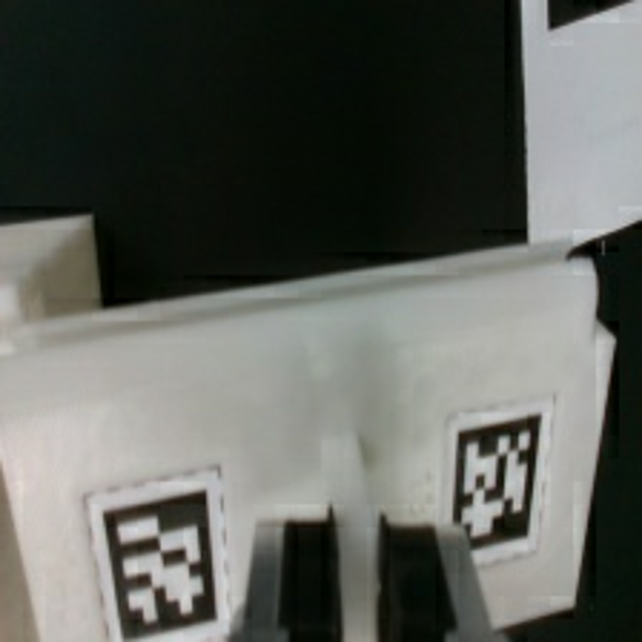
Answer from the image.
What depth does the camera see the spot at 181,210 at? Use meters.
Around 0.157 m.
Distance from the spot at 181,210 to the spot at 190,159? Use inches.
Around 0.4 in.
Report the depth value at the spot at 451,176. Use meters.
Around 0.174 m.
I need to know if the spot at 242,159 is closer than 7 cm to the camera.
No.
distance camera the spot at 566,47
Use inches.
Around 6.8 in.
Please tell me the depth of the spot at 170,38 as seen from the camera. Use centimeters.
Around 14.9 cm.
